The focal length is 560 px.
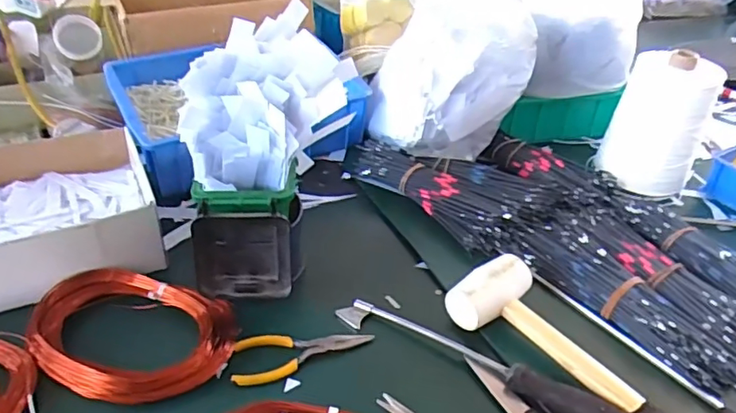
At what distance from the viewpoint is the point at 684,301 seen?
53.6 centimetres

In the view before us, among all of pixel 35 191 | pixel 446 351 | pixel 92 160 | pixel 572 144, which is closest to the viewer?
pixel 446 351

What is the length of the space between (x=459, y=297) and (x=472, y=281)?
1.9 cm

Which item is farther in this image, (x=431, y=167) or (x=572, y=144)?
(x=572, y=144)

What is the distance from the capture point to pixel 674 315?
1.699 ft

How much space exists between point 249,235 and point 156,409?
0.523 ft

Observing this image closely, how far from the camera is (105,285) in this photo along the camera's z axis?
0.51 m

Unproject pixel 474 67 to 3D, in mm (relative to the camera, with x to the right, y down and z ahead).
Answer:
(132, -172, 696)

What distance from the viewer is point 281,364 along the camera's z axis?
0.48 meters

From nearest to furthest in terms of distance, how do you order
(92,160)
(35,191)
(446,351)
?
(446,351) < (35,191) < (92,160)

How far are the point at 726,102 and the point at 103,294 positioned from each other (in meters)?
1.05

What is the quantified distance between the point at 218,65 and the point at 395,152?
0.950ft

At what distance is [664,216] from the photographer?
0.63 metres

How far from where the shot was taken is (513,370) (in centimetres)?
46.6

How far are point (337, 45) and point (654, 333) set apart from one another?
2.193ft

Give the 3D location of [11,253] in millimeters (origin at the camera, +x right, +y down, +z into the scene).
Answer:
(-343, 46, 542)

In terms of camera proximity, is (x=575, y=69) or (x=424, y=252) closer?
(x=424, y=252)

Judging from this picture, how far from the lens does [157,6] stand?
34.01 inches

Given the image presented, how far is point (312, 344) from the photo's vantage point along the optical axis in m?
0.50

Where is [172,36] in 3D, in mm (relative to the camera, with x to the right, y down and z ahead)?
(-296, -256, 849)

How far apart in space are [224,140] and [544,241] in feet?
1.14

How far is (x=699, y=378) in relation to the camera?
48.7 centimetres

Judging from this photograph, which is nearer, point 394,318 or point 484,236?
point 394,318
